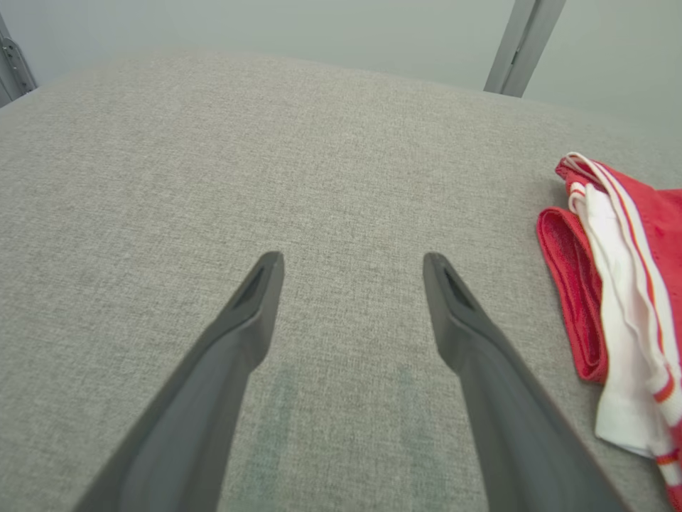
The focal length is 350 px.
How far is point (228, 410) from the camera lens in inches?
2.83

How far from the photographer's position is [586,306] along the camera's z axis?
16.3cm

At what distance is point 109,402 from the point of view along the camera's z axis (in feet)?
0.42

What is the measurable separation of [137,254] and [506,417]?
0.558ft

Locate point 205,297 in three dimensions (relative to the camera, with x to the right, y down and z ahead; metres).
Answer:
(-0.061, 0.019, 0.157)

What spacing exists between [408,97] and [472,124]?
0.222 feet

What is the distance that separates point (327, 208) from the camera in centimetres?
20.0

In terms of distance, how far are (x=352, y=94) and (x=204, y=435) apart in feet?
0.99

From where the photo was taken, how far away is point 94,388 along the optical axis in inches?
5.14

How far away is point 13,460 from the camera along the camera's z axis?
0.374ft

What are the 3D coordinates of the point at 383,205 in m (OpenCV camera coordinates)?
(0.026, -0.030, 0.205)

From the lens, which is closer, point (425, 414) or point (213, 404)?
point (213, 404)

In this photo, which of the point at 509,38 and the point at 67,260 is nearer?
the point at 67,260

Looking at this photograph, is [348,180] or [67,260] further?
[348,180]

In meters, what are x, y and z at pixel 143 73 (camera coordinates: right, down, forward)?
(-0.183, -0.170, 0.312)

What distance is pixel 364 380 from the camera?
0.14 metres

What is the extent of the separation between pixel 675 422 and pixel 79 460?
21.1 centimetres

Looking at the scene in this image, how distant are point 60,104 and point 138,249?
0.641 ft

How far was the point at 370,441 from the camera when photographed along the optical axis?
12.9 centimetres

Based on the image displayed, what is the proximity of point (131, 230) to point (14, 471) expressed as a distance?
0.11 metres

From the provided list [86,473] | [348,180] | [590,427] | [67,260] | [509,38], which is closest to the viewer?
[86,473]

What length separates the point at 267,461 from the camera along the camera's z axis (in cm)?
12.2

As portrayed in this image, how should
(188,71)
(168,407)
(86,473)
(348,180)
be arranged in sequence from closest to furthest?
(168,407) → (86,473) → (348,180) → (188,71)
